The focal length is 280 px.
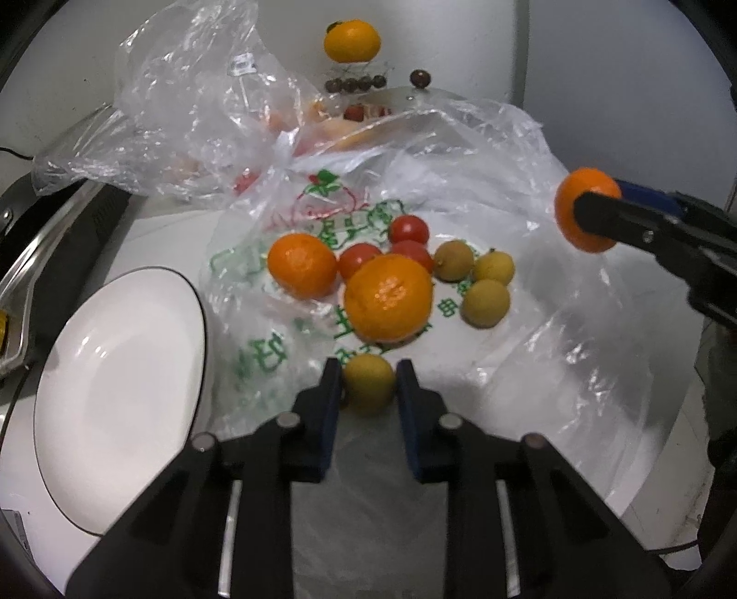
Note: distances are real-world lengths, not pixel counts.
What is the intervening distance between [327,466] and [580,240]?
0.142m

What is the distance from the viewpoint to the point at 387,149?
0.198m

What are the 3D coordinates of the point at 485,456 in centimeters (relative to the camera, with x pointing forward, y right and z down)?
(6.1, 3.1, 4.2)

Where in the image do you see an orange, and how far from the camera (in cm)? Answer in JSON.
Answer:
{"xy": [302, 264], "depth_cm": 14.5}

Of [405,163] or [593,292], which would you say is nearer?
[593,292]

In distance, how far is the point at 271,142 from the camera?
0.785 feet

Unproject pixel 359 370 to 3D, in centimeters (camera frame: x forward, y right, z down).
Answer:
(11.3, -0.3, 3.0)

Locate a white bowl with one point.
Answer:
(115,392)

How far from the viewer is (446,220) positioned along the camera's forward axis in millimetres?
217

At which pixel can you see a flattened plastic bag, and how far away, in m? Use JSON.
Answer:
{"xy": [530, 323], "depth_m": 0.150}

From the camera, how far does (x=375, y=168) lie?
0.661 feet

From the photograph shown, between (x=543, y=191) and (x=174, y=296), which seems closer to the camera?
(x=174, y=296)

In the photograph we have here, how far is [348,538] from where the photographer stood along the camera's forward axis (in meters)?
0.083

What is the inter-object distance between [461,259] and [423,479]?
128mm

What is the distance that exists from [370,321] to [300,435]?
62 millimetres

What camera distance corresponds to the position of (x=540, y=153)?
170mm

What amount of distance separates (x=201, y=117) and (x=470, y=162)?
0.253 m

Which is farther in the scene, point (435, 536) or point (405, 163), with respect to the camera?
point (405, 163)

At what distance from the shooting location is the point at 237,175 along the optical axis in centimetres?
24.1

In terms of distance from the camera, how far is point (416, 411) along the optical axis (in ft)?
0.280
